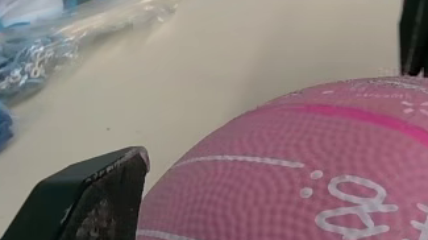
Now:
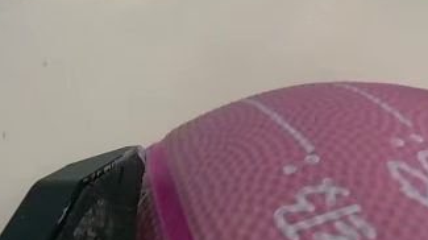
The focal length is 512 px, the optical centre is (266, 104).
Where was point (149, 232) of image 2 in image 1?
on the gripper
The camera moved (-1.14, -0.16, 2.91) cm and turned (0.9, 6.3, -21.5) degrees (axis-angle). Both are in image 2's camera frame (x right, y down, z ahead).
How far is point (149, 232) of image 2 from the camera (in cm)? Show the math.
In image 1: it moves with the camera, so can't triangulate
Estimated depth ≈ 9.0 cm
